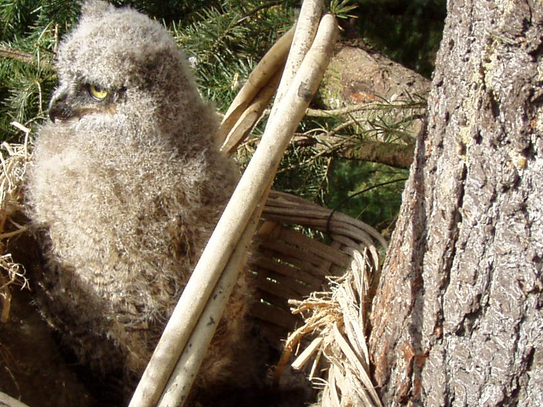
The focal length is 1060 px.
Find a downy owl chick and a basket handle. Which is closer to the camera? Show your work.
Downy owl chick: at (128, 200), depth ~ 75.1 cm
Basket handle: at (211, 272), depth ~ 56.7 cm
Depths: 56.7 < 75.1
Answer: basket handle
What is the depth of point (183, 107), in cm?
78.4
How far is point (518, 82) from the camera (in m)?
0.506
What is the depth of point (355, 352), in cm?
64.8
